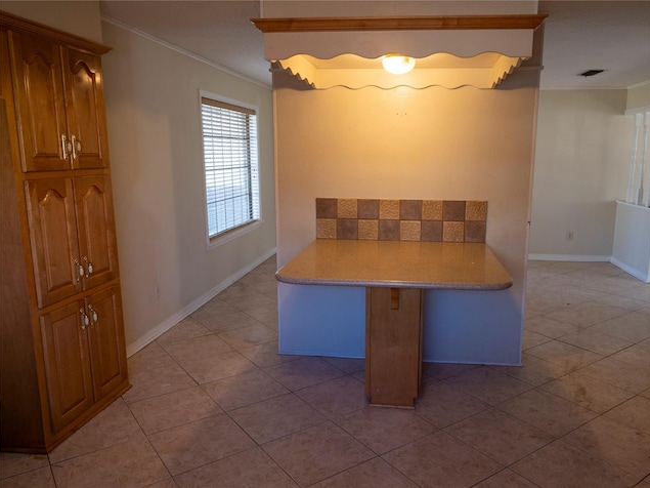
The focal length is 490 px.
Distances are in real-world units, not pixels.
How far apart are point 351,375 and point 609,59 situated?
11.8ft

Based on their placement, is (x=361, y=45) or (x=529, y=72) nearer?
(x=361, y=45)

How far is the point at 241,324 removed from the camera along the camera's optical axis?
4226 millimetres

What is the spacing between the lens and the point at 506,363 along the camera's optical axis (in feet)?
11.1

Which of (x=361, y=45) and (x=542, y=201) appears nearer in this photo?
(x=361, y=45)

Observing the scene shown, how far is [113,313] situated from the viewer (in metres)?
2.85

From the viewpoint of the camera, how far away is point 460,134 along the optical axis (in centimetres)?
316

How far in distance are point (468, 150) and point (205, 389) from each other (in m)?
2.24

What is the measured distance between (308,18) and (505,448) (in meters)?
2.28

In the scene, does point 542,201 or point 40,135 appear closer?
point 40,135

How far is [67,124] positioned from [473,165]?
2351 mm

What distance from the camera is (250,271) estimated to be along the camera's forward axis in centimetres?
599

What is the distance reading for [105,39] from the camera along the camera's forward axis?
3.20m

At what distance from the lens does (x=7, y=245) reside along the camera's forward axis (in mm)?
2211

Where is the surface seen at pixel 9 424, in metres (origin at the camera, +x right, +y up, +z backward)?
(-1.52, -0.87, -2.38)

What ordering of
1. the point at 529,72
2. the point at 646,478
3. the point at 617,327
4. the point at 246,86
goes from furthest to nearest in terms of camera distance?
the point at 246,86 > the point at 617,327 > the point at 529,72 > the point at 646,478

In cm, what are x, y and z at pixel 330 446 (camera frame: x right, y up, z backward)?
(3, -101, -246)

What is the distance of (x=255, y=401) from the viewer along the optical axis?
2.91m

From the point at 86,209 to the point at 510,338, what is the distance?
274 cm

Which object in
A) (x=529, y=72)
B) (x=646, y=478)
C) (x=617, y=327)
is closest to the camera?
(x=646, y=478)

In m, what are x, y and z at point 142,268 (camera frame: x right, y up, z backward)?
(-1.35, -0.18, -3.67)

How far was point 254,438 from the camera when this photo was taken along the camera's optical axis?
252 centimetres

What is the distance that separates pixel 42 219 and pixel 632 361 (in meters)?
3.76
